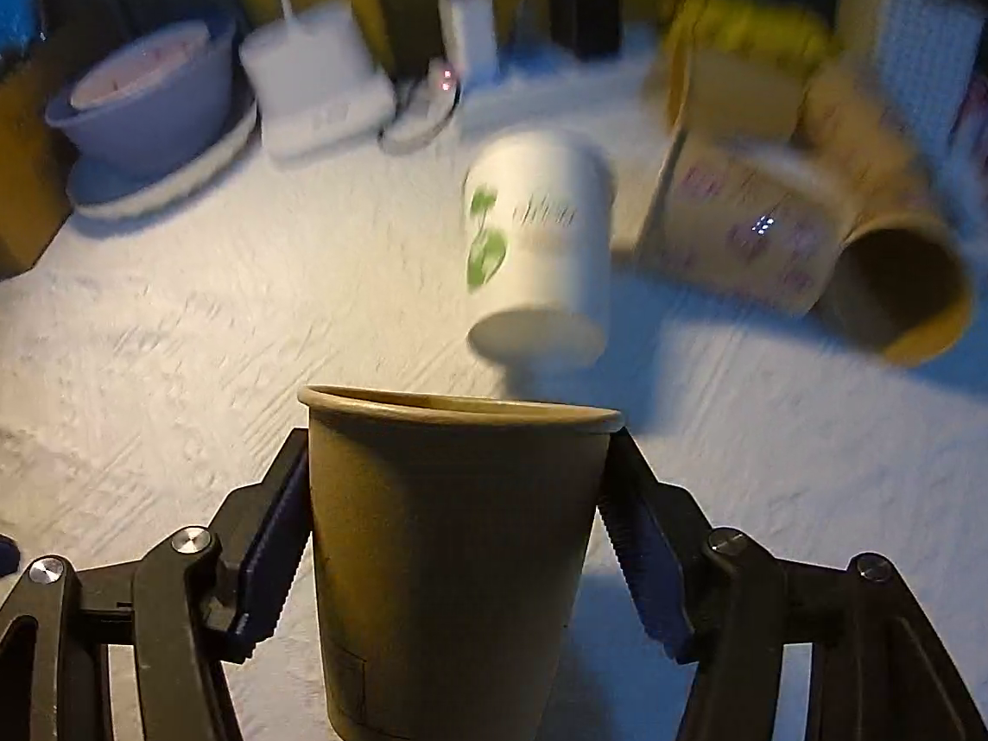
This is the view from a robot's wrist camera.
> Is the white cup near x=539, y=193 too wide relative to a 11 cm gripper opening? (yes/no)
no
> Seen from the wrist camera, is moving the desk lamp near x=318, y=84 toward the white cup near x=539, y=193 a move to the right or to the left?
right
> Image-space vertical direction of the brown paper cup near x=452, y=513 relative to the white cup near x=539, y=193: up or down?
down
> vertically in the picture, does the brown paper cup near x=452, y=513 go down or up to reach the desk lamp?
up
